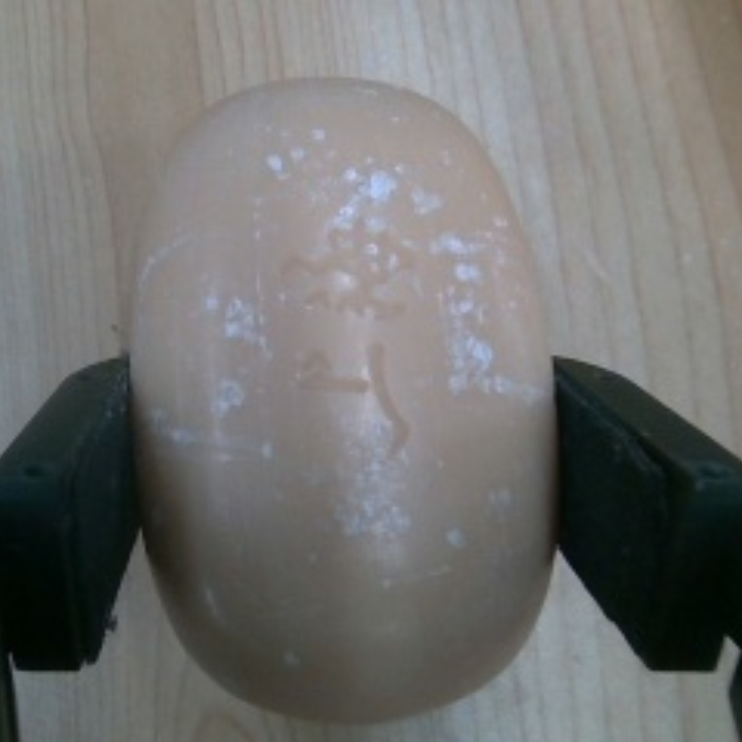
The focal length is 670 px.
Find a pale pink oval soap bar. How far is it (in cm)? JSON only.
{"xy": [344, 412], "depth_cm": 7.2}
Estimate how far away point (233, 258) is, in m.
0.076
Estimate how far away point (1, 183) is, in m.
0.130
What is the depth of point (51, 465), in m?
0.065
